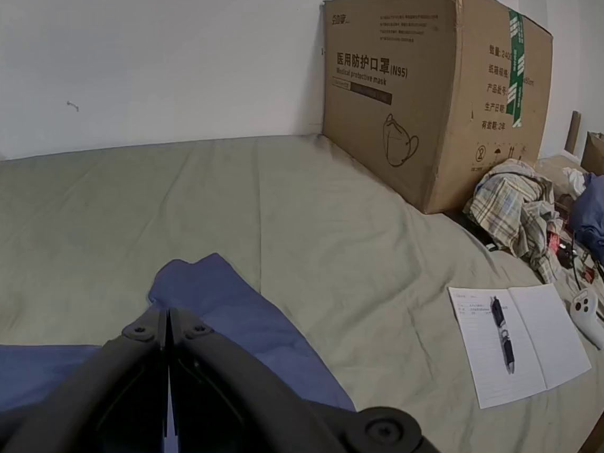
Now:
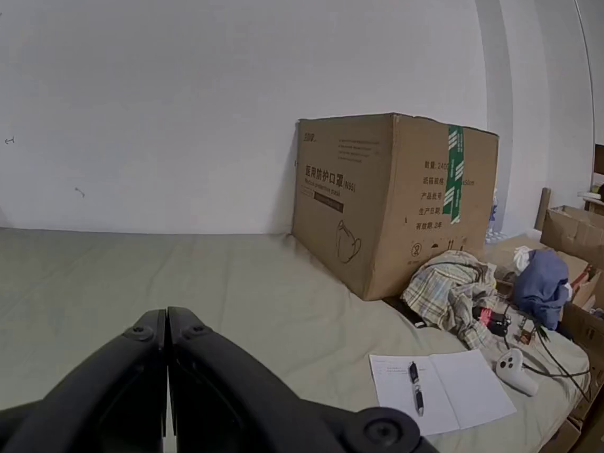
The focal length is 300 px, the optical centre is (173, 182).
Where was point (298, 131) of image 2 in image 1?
[323, 15]
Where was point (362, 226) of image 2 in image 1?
[419, 120]
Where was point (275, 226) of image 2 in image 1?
[303, 126]
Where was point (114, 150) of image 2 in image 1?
[107, 51]
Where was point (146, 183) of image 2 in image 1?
[149, 85]
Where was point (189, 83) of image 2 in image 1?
out of view
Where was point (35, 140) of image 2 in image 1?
[14, 57]
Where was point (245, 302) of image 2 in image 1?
[286, 217]
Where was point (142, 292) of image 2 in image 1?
[154, 215]
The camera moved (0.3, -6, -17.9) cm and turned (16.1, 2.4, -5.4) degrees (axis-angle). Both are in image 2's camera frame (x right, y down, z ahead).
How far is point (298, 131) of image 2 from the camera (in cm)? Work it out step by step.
In image 1: (323, 15)
Lens distortion: too large to triangulate
Estimated depth ≈ 118.4 cm
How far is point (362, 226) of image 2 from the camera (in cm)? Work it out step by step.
In image 1: (419, 120)
Lens distortion: too large to triangulate
Estimated depth ≈ 71.7 cm
